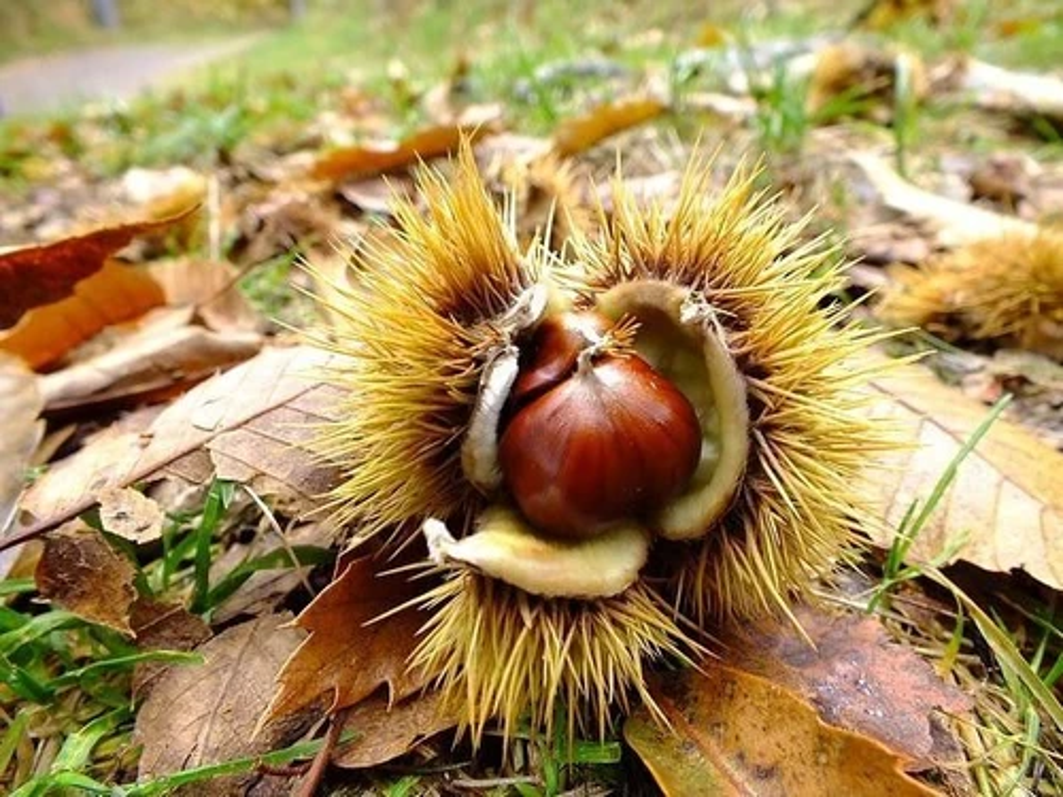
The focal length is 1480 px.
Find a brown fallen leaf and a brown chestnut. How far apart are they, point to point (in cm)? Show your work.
Brown fallen leaf: at (205, 419), depth ~ 24.8 cm
Brown chestnut: at (594, 432), depth ~ 20.3 cm
Difference across the image ~ 6.4 cm
Depth difference = 24.8 - 20.3 = 4.5 cm
Total distance = sqrt(difference across the image**2 + depth difference**2) = sqrt(6.4**2 + 4.5**2) = 7.8 cm
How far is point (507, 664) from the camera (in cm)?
20.2
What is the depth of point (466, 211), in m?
0.216
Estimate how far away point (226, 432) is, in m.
0.245
